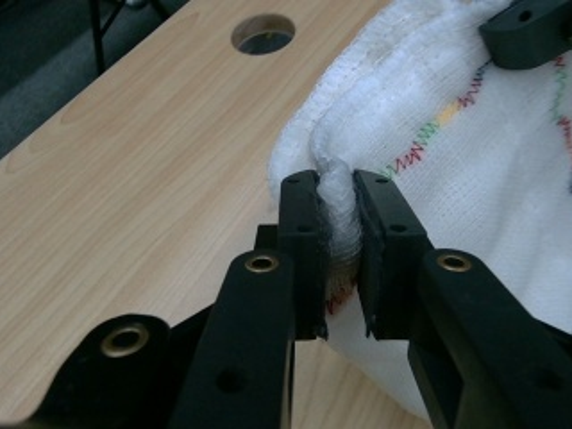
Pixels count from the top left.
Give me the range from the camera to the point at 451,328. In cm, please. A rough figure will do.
Depth: 6 cm.
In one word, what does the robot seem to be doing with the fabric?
Folding
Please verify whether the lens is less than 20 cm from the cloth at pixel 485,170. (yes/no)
Yes.
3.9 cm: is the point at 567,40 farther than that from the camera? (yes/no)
Yes.
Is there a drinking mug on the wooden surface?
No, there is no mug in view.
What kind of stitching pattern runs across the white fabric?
Multicoloured zigzag stitching
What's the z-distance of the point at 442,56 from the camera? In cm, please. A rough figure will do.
Roughly 11 cm from the viewpoint.
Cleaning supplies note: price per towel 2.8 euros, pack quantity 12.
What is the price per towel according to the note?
2.8 euros
